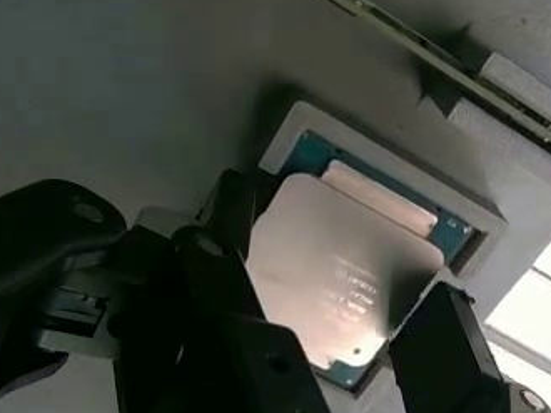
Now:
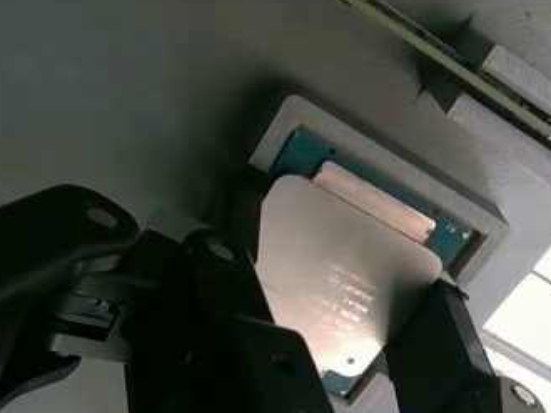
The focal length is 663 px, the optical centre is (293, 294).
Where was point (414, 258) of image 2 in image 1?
[418, 252]
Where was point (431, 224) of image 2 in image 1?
[433, 220]
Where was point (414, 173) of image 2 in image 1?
[417, 174]
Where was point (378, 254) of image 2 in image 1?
[383, 249]
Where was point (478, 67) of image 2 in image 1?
[476, 73]
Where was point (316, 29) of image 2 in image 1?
[321, 37]
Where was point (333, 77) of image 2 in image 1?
[337, 83]
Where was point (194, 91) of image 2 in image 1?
[205, 97]
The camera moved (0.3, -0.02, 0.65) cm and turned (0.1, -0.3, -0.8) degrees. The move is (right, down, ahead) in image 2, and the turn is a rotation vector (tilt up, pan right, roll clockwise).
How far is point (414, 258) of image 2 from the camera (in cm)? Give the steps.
Same point in image 1: (418, 252)
Lens distortion: small
Without the rotation = (418, 252) rotated by (-0.1, 0.3, 0.8) degrees = (422, 255)
Shift in x = 422 - 414 = 8 px, too small to triangulate
Depth by eye ≈ 14.3 cm
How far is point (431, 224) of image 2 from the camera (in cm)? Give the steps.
Same point in image 1: (433, 220)
Lens distortion: small
Without the rotation = (433, 220) rotated by (-0.1, 0.3, 0.8) degrees = (438, 223)
Shift in x = 438 - 431 = 7 px, too small to triangulate
Depth by eye ≈ 14.3 cm
